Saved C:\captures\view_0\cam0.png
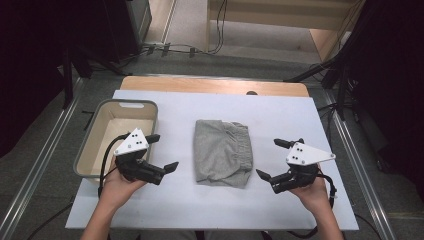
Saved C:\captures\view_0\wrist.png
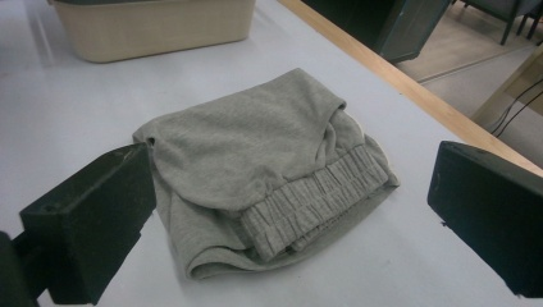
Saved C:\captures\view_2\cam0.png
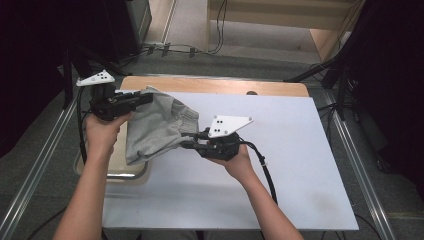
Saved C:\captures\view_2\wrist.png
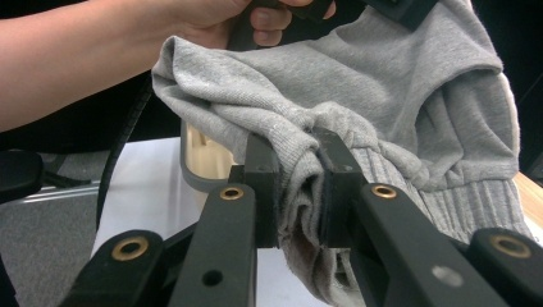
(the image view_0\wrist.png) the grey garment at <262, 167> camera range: 239 millimeters
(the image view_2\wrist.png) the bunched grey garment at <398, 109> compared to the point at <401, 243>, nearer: The point at <401, 243>
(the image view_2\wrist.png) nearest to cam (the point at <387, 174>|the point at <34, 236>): The point at <387, 174>
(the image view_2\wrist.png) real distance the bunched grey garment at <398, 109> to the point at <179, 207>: 265 millimeters
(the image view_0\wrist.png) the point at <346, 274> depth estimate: 227 millimeters
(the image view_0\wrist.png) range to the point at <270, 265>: 209 millimeters
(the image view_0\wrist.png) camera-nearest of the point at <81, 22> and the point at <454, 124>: The point at <81, 22>
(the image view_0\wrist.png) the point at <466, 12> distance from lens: 3273 millimeters
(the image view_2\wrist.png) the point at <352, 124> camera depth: 133 millimeters
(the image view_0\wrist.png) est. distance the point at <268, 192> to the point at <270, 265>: 55 millimeters
